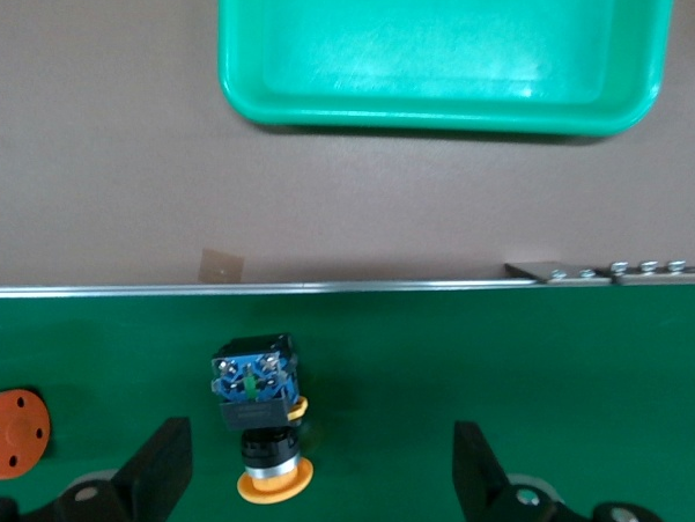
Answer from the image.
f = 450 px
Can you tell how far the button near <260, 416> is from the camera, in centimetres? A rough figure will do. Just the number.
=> 21
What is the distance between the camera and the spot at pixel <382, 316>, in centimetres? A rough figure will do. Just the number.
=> 23
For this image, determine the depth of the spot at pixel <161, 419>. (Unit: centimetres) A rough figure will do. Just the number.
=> 25
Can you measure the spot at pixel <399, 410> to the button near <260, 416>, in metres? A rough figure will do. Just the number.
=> 0.07
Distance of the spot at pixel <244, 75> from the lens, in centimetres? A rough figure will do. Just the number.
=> 27
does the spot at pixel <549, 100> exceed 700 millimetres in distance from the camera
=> no
